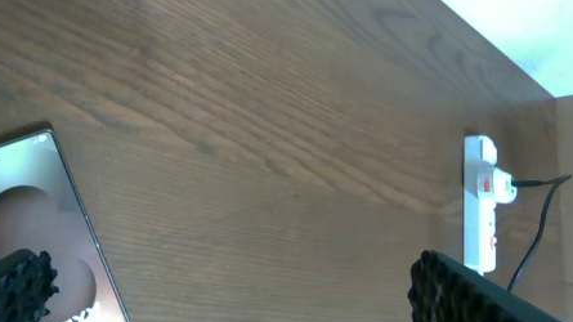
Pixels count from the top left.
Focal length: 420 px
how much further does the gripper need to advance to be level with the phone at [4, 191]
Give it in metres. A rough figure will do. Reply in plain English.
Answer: Counting only the direction the gripper points, the phone at [4, 191] is ahead of the jaw tips by 0.15 metres.
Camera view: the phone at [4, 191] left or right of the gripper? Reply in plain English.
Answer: To reach the phone at [4, 191], the hand has to go left.
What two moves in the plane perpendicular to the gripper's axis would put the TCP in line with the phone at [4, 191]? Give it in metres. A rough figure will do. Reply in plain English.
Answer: The sideways and vertical offset from the gripper's axis to the phone at [4, 191] is 0.15 metres to the left and 0.08 metres down.
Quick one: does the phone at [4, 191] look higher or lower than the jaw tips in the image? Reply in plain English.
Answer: In the image, the phone at [4, 191] appears higher than the jaw tips.
